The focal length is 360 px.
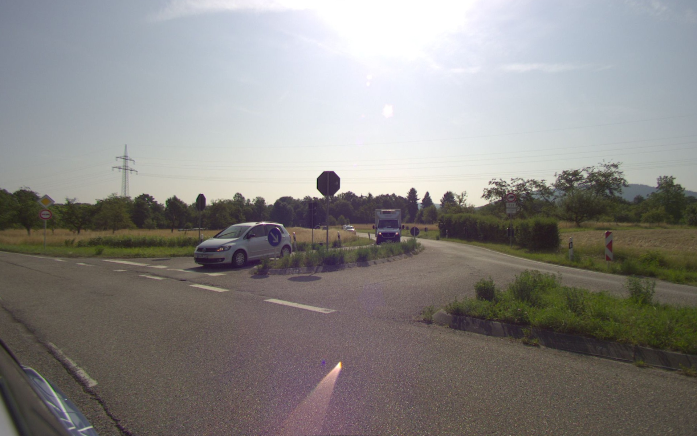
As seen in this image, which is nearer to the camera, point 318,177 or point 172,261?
point 318,177

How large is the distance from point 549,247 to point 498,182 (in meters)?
39.1

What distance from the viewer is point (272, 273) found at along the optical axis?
429 inches

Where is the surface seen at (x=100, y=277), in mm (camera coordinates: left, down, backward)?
(7120, 1719, -10606)

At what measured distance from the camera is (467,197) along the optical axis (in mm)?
63073

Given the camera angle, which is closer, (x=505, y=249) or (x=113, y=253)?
(x=113, y=253)

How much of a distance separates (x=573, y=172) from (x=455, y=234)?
40.8 m

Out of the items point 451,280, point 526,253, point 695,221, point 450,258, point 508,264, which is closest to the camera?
point 451,280

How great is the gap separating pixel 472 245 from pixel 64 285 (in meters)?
26.3

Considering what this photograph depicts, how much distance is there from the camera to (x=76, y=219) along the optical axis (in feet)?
218

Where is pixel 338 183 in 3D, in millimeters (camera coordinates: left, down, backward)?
(152, -1187, -13351)

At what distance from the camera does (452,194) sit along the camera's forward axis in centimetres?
6449

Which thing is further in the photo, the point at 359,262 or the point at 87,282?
the point at 359,262

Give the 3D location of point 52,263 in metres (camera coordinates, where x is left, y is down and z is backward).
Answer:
(12.37, 1.91, -15.40)

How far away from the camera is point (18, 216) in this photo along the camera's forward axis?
5646 cm

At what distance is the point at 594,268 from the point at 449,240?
2282 centimetres

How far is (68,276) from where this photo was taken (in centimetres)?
1087

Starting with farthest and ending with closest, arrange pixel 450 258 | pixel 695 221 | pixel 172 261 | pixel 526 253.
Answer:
pixel 695 221
pixel 526 253
pixel 450 258
pixel 172 261

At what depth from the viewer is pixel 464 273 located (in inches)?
433

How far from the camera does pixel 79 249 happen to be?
20.3m

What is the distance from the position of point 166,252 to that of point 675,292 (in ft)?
65.4

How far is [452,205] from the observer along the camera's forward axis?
2509 inches

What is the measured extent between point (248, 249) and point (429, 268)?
6365 mm
